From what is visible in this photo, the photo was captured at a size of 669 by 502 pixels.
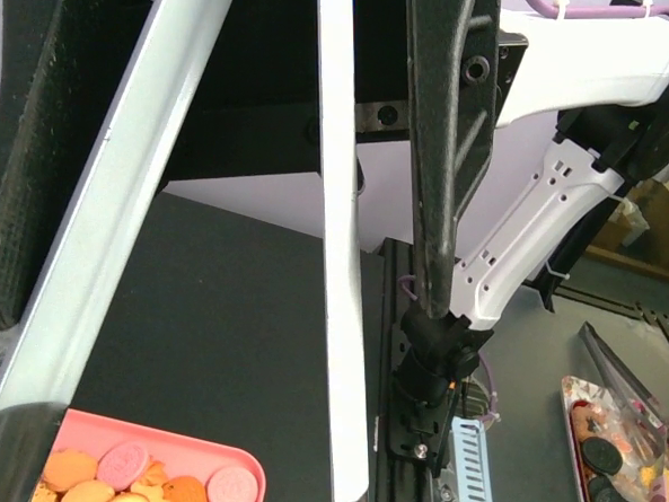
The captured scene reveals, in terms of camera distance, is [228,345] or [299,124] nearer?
[299,124]

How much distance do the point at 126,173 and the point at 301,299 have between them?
58.1cm

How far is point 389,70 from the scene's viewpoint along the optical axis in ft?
0.436

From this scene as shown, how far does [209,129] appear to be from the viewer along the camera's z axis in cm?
14.5

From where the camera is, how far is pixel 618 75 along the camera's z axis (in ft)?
1.051

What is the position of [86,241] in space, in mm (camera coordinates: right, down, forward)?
(-45, -2, 90)

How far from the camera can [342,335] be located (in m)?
0.090

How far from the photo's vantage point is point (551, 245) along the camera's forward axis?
0.455 m

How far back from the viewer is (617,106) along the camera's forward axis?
15.06 inches

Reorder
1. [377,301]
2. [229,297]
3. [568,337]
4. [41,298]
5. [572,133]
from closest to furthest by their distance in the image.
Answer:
[41,298]
[572,133]
[229,297]
[377,301]
[568,337]

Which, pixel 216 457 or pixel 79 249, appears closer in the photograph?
pixel 79 249

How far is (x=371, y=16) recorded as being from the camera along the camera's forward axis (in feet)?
0.414

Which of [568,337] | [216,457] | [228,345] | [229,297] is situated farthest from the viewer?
[568,337]

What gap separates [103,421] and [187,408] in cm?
7.8

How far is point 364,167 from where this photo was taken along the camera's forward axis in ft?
2.532

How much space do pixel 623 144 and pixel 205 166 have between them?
0.365 m

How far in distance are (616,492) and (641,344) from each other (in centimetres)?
39.5

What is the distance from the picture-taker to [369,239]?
2.795 ft

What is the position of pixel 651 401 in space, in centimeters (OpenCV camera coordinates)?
(43.0, 20.4, 63.9)

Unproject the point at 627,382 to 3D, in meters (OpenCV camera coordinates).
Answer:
(0.412, 0.186, 0.665)

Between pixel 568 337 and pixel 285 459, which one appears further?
pixel 568 337

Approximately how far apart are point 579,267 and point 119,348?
2.636 meters

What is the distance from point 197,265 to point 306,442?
0.284 metres
